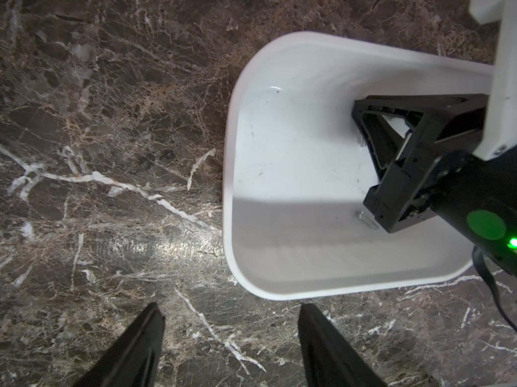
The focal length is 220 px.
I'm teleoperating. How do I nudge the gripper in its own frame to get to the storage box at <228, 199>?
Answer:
left: 0.2 centimetres, up: 2.5 centimetres and forward: 5.3 centimetres
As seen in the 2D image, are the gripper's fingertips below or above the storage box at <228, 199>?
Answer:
below
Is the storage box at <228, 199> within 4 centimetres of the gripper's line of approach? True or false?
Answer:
true
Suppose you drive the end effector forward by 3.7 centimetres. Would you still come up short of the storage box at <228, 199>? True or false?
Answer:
true
